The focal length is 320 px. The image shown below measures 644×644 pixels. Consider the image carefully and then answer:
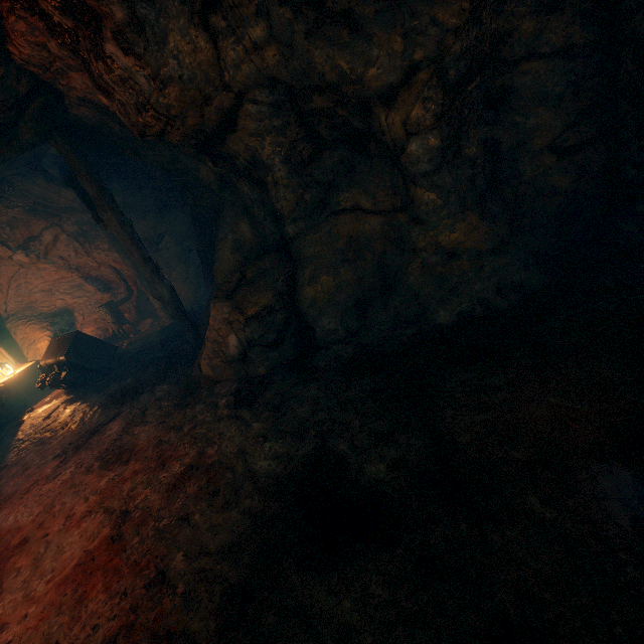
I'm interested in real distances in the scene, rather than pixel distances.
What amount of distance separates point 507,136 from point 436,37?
5.11 ft

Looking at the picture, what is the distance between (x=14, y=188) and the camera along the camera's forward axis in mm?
8570

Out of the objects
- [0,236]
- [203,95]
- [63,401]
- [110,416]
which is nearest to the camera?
[203,95]

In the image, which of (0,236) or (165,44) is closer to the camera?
(165,44)

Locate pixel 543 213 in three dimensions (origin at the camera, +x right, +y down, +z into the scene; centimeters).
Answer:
(297, -145, 431)

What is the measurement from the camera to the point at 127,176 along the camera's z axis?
8.18 metres

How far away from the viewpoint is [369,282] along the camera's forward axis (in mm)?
4824

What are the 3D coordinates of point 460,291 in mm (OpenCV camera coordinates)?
(1639, -364, 3814)

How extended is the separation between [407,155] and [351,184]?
1137 mm

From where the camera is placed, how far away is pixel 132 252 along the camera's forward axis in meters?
6.14

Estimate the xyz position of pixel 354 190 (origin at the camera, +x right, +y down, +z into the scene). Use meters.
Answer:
(0.47, -1.90, 4.67)

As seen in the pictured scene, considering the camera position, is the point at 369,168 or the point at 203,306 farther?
the point at 203,306

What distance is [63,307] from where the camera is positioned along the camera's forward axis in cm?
1119

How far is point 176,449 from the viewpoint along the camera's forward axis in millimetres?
3980

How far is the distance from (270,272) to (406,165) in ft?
7.71

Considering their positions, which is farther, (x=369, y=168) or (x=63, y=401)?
(x=63, y=401)

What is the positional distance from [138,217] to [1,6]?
645cm

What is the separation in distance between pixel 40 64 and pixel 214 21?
2.22m

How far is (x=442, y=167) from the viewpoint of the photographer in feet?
12.2

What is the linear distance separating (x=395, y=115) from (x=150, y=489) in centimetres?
491

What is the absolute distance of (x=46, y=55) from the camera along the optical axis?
367cm

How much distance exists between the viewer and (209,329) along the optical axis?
15.8 feet

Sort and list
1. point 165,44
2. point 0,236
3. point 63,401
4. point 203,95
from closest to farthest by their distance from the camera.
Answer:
point 165,44 → point 203,95 → point 63,401 → point 0,236
